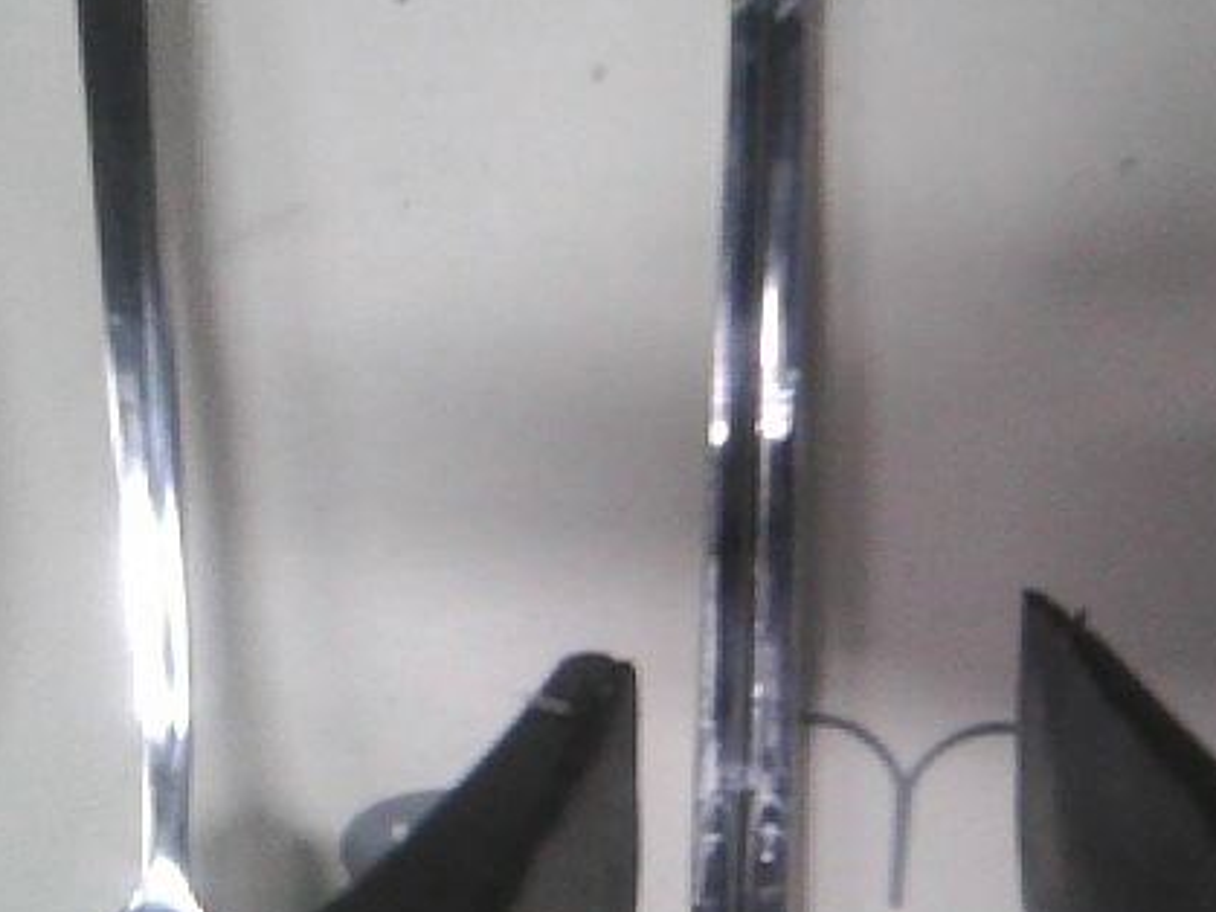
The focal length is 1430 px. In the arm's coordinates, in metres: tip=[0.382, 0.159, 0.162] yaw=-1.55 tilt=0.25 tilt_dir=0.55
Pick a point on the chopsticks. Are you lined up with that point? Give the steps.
Chopsticks: pixel (764, 428)
Going straight down, the gripper lands at: (893, 589)
Offset right in the picture ~ -0.014 m
Offset up in the picture ~ 0.019 m
Picture right, in the arm's axes = (cos(yaw), sin(yaw)) = (cos(-1.55), sin(-1.55)) = (0.021, -1.000)
Picture up, in the arm's axes = (-sin(yaw), cos(yaw)) = (1.000, 0.021)
Move = offset right * picture right + offset up * picture up = -0.014 * (0.021, -1.000) + 0.019 * (1.000, 0.021) = (0.019, 0.014) m
Goal = tip + move = (0.382, 0.159) + (0.019, 0.014) = (0.401, 0.173) m
Distance to move = sqrt(0.019**2 + 0.014**2) = 0.024 m
Lined up (within 0.02 m)? 0.024 >= 0.02, so no
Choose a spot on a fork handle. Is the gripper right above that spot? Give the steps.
Fork handle: pixel (132, 341)
Going straight down, the gripper lands at: (893, 589)
Offset right in the picture ~ -0.082 m
Offset up in the picture ~ 0.031 m
Picture right, in the arm's axes = (cos(yaw), sin(yaw)) = (cos(-1.55), sin(-1.55)) = (0.021, -1.000)
Picture up, in the arm's axes = (-sin(yaw), cos(yaw)) = (1.000, 0.021)
Move = offset right * picture right + offset up * picture up = -0.082 * (0.021, -1.000) + 0.031 * (1.000, 0.021) = (0.029, 0.083) m
Goal = tip + move = (0.382, 0.159) + (0.029, 0.083) = (0.411, 0.242) m
Distance to move = sqrt(0.029**2 + 0.083**2) = 0.088 m
Lined up (within 0.02 m)? 0.088 >= 0.02, so no
